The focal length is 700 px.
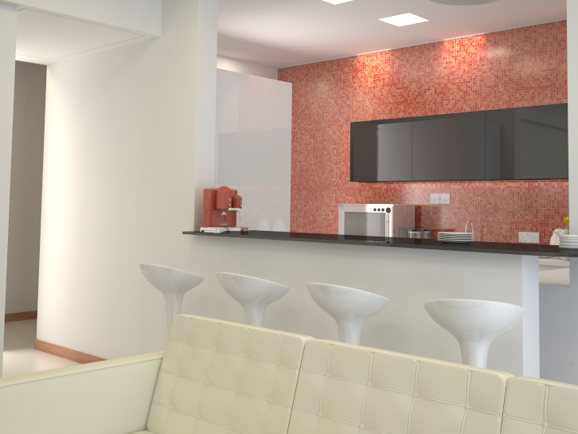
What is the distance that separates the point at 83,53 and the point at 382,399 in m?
4.94

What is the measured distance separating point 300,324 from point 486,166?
118 inches

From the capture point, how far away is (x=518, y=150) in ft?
21.1

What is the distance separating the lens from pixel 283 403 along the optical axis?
2624mm

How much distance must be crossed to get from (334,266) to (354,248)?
0.19 metres

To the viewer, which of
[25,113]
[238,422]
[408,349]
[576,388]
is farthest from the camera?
[25,113]

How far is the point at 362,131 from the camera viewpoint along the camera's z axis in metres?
7.64

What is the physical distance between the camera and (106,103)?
6107 mm

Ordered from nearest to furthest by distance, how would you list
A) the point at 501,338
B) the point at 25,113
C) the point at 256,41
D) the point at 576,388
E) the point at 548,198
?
the point at 576,388 < the point at 501,338 < the point at 548,198 < the point at 256,41 < the point at 25,113

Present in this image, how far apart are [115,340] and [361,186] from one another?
3.41 m

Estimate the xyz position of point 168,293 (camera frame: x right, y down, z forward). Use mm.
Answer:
(-814, 512, 4800)

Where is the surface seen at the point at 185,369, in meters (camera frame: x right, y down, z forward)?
(-0.44, 0.64, 3.02)

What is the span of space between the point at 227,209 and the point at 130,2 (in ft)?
5.95

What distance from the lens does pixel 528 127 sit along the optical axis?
20.9ft

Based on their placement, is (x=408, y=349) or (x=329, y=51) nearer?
(x=408, y=349)

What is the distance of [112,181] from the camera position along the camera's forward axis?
602 cm

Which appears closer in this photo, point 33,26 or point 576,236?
point 576,236

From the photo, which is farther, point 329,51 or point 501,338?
point 329,51

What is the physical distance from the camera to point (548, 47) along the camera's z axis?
21.6 feet

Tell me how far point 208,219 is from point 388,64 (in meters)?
3.65

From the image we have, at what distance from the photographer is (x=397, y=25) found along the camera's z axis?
22.4 ft

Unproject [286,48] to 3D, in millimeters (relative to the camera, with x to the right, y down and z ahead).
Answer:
(-31, -1908, 7849)

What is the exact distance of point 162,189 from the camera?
5.55m
